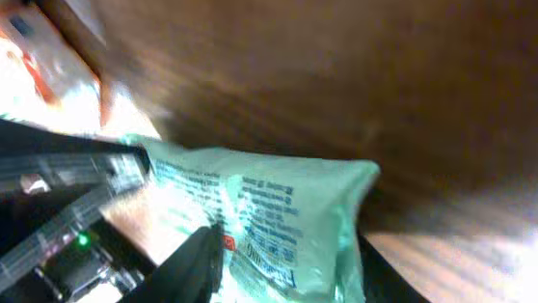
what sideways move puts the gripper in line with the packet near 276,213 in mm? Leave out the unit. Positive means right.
+1

